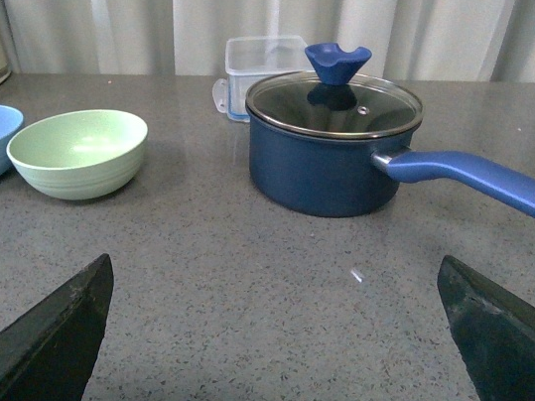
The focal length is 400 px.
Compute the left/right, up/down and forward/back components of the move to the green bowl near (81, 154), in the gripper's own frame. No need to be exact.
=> left: 19 cm, down: 14 cm and forward: 33 cm
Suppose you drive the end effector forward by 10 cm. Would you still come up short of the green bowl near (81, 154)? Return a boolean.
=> true
